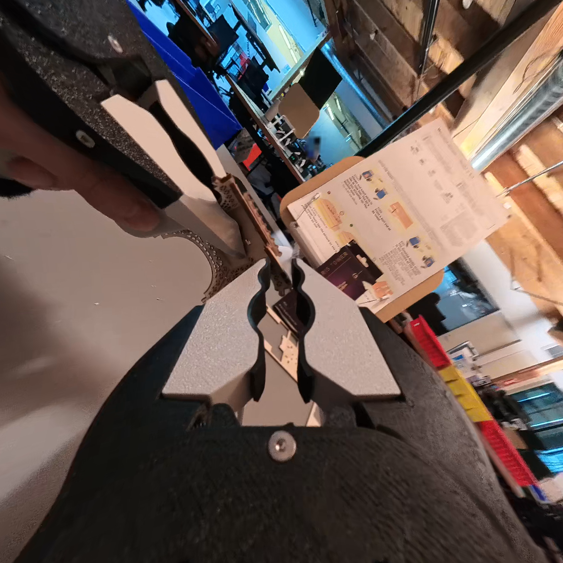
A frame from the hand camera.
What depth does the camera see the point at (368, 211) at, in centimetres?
~50.7 centimetres
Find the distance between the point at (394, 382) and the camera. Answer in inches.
~2.6 inches
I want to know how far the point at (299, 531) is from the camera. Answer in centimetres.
~3.9 centimetres
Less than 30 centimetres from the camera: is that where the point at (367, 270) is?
no
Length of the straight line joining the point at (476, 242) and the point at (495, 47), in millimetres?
~628 millimetres
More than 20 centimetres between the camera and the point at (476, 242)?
yes
